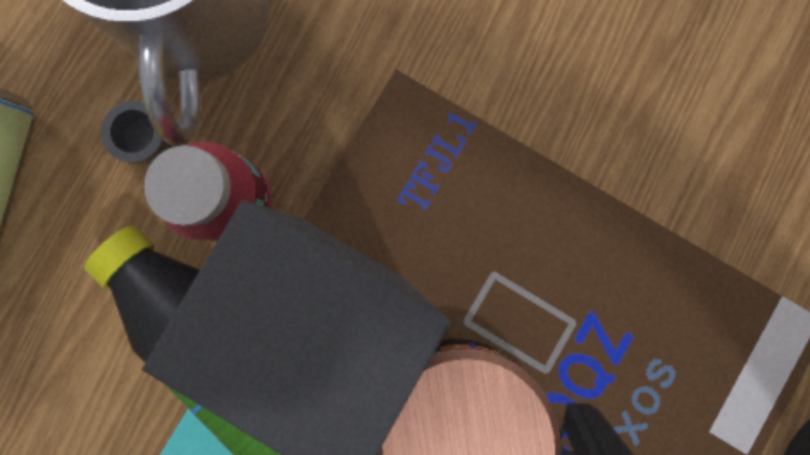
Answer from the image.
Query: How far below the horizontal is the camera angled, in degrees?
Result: 85
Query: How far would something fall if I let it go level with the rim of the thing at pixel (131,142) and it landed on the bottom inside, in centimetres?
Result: 1.7
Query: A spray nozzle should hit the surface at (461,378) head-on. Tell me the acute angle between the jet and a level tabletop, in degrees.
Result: 90
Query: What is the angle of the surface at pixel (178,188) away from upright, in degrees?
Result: 90
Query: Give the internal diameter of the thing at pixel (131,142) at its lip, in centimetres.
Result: 2.2
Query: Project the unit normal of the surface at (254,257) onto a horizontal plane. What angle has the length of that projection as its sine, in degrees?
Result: 0
